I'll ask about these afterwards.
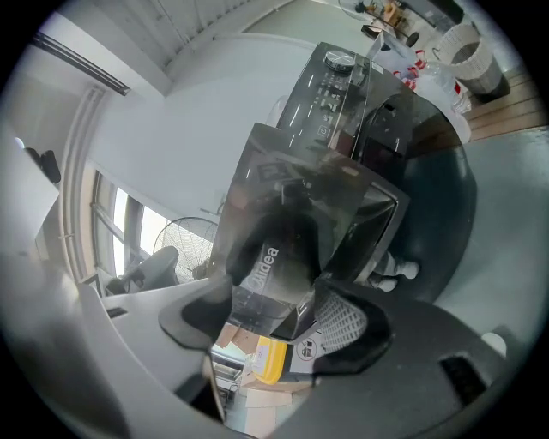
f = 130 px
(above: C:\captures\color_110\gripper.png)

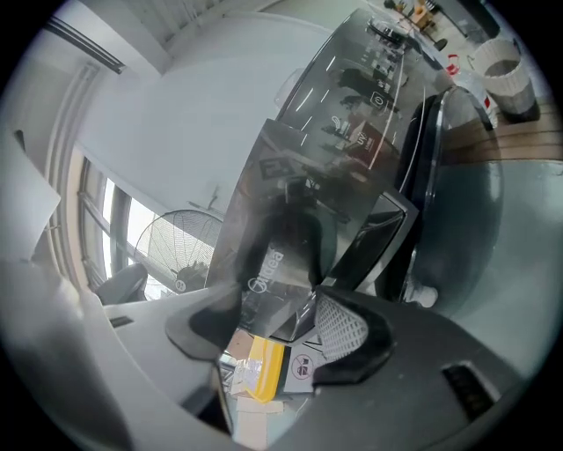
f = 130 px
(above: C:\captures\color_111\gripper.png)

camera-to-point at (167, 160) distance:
29.9 inches
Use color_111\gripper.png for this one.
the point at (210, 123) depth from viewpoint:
28.7 inches
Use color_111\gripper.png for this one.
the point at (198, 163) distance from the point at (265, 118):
21.3 inches
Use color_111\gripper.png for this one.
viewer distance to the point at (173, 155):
29.7 inches
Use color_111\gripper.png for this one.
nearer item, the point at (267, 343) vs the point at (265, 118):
The point at (267, 343)
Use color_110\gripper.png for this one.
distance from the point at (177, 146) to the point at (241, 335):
70.4 inches
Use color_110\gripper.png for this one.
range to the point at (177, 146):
36.0 inches
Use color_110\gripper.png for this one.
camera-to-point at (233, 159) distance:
36.5 inches
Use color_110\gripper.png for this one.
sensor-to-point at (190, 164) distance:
36.8 inches
